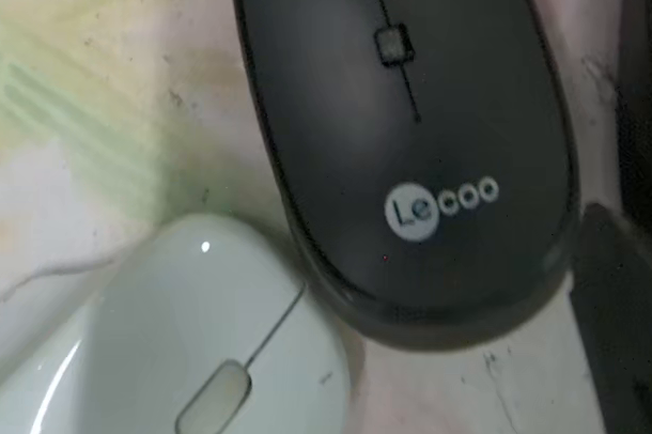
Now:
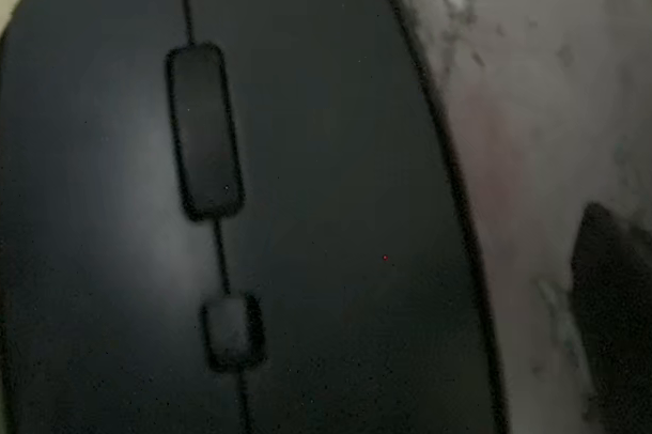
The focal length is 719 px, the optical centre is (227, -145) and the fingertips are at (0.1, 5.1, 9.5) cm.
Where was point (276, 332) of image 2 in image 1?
[419, 43]
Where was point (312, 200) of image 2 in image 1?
out of view
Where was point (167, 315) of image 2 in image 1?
[353, 43]
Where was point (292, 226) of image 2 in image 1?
out of view
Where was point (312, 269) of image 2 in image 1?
[436, 10]
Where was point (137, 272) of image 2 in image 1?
[332, 24]
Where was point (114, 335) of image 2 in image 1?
[323, 59]
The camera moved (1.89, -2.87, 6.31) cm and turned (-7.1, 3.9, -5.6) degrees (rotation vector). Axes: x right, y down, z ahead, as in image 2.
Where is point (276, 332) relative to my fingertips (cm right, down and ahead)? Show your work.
Same point in image 1: (419, 43)
Lens distortion: small
With the camera's turn undone = (419, 43) rotated by (7.1, -3.9, 5.6) degrees = (349, -37)
Disparity in y = -37 − 332 = -369 px
Pixels from centre = -37 − (-145) = 108 px
Depth = (focal length × move down − pixels from centre × move ahead) ÷ disparity = (719 × (-2.87) − 108 × 6.31) ÷ (-369) = (-2063.53 − 681.48) ÷ (-369) = -2745.01 ÷ (-369) = 7.4 cm
Right of the camera ≈ 0.5 cm
Down from the camera ≈ 4.6 cm
From the fingertips = (right, down, depth) − fingertips = (0.5, 4.6, 7.4) − (0.1, 5.1, 9.5) = (0.4, -0.5, -2.1) cm
Would the fingertips close on that exact spot? maybe
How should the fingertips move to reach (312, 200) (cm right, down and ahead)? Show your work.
Same point in image 1: out of view, so can't triangulate
Depth by eye ≈ 8.1 cm
Right of the camera ≈ 1.0 cm
Down from the camera ≈ 3.6 cm
From the fingertips = (right, down, depth) − fingertips = (1.0, 3.6, 8.1) − (0.1, 5.1, 9.5) = (0.9, -1.5, -1.4) cm
Would the fingertips close on that exact spot? no
